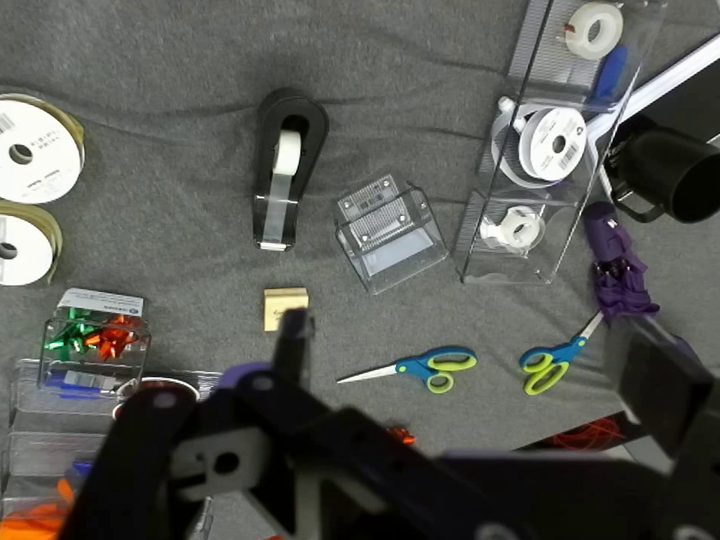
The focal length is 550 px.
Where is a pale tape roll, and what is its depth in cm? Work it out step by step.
Position in the image: (290, 139)
Edges: (285, 174), (291, 131)
Apparent size = sqrt((291 - 285)^2 + (174 - 131)^2) = 43 px
Actual size: about 4.2 cm
Depth = focal length * actual size / apparent size = 550 * 4.2 / 43 = 53.7 cm
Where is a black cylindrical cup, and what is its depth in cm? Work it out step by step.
Position in the image: (680, 173)
Edges: (658, 216), (690, 136)
Apparent size = sqrt((690 - 658)^2 + (216 - 136)^2) = 86 px
Actual size: about 9.0 cm
Depth = focal length * actual size / apparent size = 550 * 9.0 / 86 = 57.6 cm
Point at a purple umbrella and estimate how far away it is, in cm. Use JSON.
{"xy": [620, 268], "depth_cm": 74.9}
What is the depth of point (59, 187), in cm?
54.5
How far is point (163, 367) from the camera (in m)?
0.72
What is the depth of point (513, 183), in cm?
67.0
